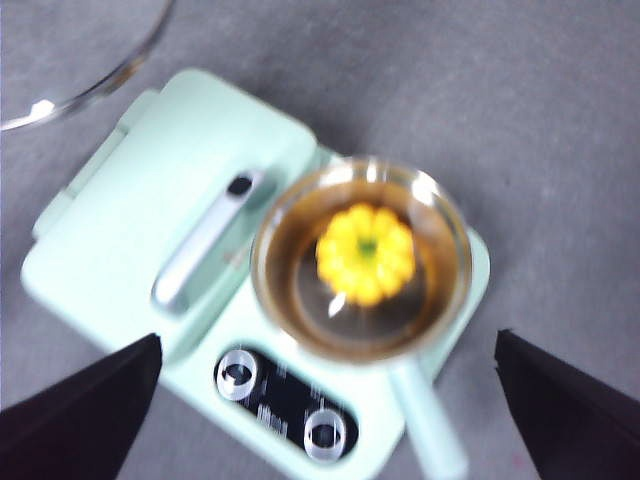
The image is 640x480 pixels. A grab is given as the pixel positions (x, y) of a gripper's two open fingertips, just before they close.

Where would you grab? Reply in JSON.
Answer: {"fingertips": [[189, 218], [242, 267]]}

